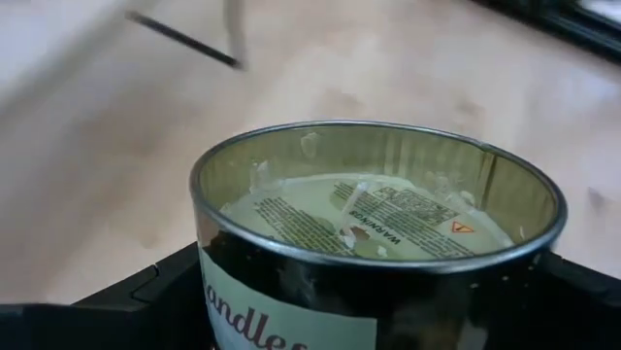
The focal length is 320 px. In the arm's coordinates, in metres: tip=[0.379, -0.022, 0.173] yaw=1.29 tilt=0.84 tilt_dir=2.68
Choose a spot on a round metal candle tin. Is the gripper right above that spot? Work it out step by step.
Round metal candle tin: at (296, 297)
Where the gripper would land: (341, 233)
Gap right in the picture ≈ -0.022 m
Gap up in the picture ≈ -0.026 m
Picture right, in the arm's axes = (cos(yaw), sin(yaw)) = (cos(1.29), sin(1.29)) = (0.277, 0.961)
Picture up, in the arm's axes = (-sin(yaw), cos(yaw)) = (-0.961, 0.277)
Move = gap right × picture right + gap up × picture up = -0.022 × (0.277, 0.961) + (-0.026) × (-0.961, 0.277) = (0.019, -0.028) m
Goal = tip + move = (0.379, -0.022) + (0.019, -0.028) = (0.398, -0.050) m
Distance to move = √(0.019² + (-0.028)²) = 0.034 m
Lined up (within 0.02 m)? 0.034 ≥ 0.02, so no
